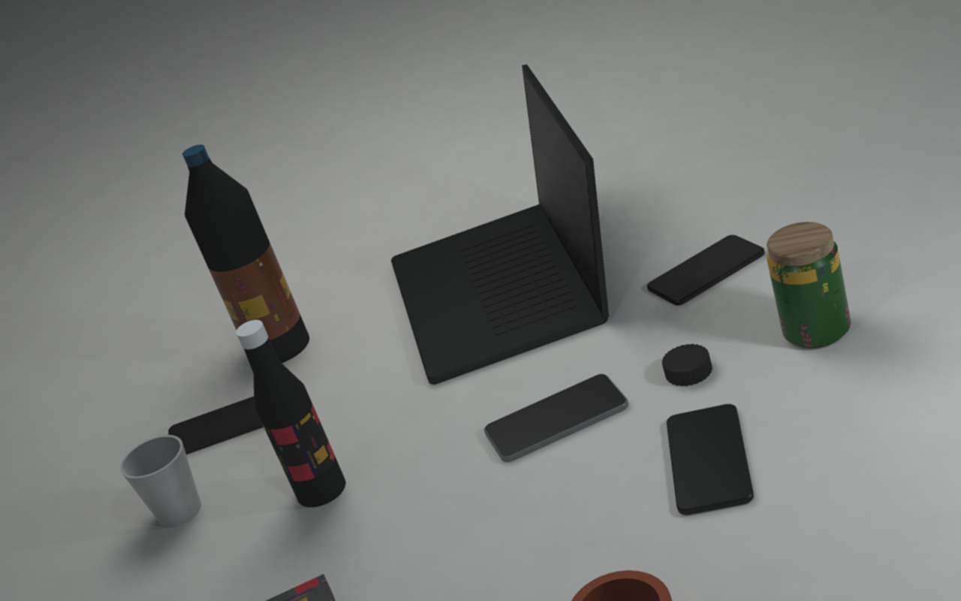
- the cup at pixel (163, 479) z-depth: 1.59 m
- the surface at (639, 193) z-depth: 1.99 m
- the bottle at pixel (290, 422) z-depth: 1.52 m
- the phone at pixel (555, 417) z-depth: 1.58 m
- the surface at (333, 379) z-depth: 1.80 m
